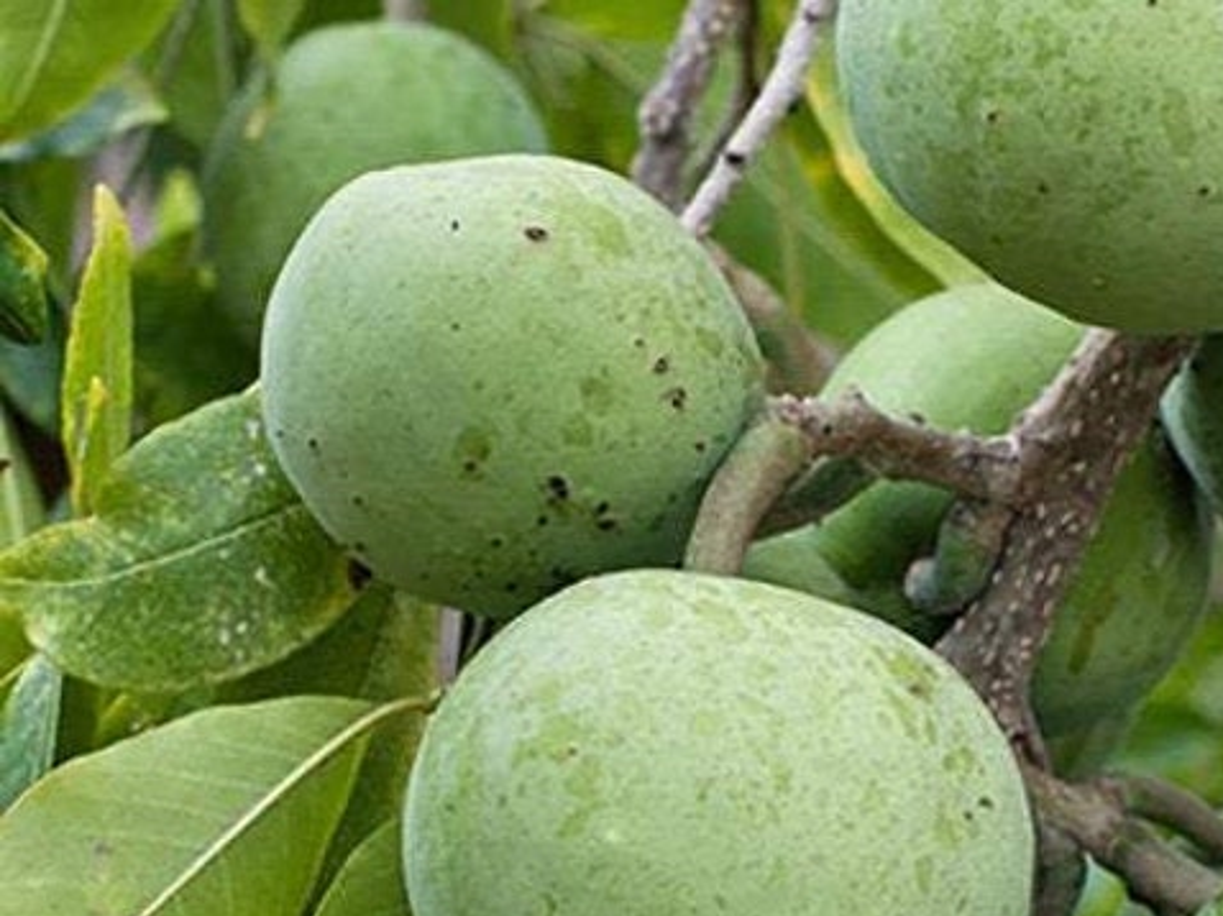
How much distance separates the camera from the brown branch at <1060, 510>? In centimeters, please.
approx. 62.3 cm
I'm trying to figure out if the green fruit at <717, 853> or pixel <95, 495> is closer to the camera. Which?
the green fruit at <717, 853>
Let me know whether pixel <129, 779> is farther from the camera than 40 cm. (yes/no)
yes
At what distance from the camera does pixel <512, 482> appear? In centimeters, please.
approx. 57.8 cm
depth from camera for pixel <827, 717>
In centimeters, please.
approx. 54.2 cm
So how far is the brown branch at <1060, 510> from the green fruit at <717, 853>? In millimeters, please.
approx. 108 mm
